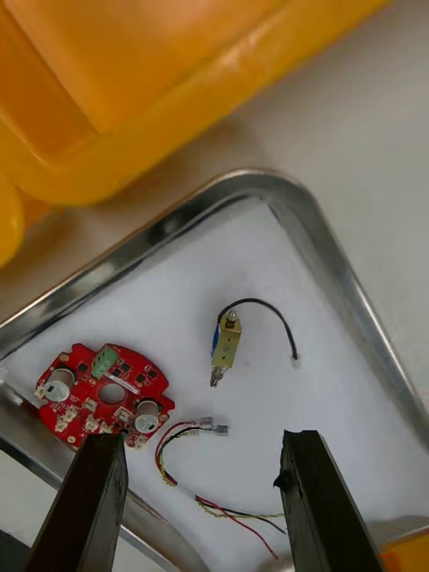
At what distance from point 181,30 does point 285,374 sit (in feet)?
0.710

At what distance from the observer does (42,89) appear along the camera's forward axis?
0.151 metres

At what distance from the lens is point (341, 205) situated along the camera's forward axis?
0.205 m

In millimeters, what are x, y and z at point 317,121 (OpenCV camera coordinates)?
(59, -82, 185)

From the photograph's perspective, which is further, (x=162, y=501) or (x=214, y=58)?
(x=162, y=501)

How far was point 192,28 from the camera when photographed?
0.163 meters

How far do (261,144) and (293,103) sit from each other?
0.083 feet

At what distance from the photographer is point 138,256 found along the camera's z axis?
0.602 feet

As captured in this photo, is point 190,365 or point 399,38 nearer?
point 399,38

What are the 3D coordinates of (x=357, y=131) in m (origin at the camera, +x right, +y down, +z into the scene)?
(0.081, -0.078, 0.187)

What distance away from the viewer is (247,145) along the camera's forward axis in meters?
0.189

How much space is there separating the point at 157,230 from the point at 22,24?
0.366ft

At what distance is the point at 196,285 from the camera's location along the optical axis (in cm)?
21.9

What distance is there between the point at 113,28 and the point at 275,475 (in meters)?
0.337

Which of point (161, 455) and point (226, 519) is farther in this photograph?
point (226, 519)

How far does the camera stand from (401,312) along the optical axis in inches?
9.41

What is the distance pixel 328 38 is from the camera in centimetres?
11.0

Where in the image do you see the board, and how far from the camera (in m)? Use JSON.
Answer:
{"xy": [102, 393], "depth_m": 0.249}
